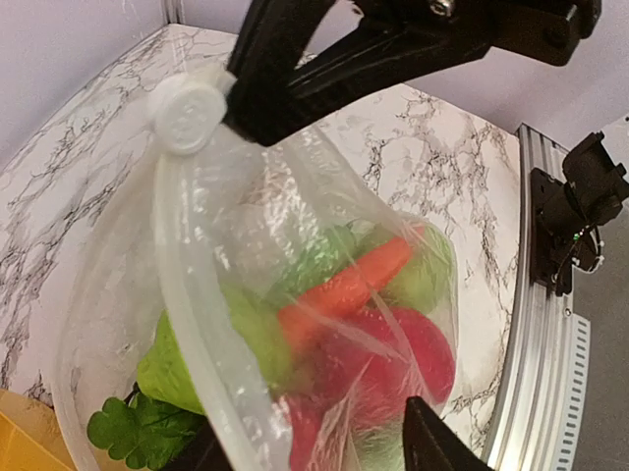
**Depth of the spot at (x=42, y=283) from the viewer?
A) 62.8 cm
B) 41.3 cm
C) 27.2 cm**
C

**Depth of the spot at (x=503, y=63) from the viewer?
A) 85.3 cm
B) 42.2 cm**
B

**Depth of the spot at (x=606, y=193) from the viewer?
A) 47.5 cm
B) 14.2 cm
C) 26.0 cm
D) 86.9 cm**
C

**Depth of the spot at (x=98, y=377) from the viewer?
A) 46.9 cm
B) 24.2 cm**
B

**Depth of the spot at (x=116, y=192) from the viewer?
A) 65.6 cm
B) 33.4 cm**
B

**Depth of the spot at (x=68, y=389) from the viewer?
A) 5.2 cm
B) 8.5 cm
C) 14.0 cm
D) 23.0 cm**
D

